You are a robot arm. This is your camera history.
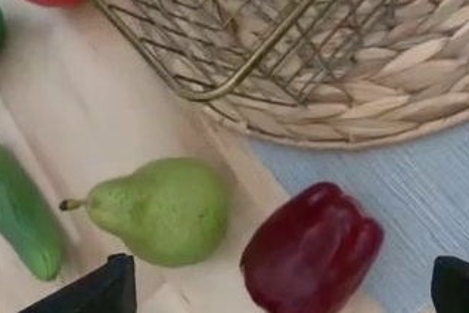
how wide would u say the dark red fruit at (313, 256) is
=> ~77mm.
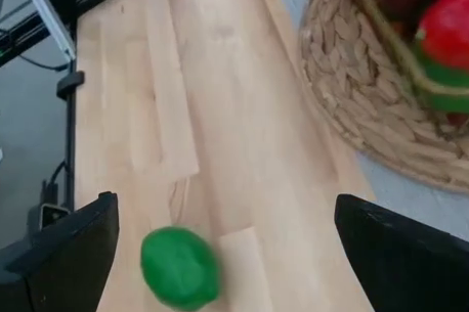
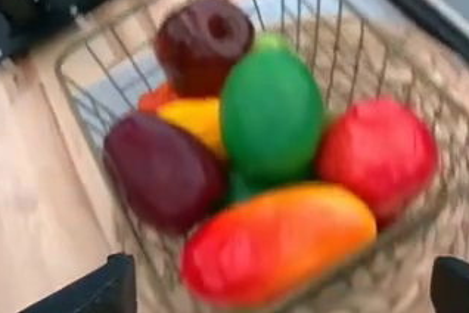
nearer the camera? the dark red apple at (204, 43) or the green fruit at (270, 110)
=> The green fruit.
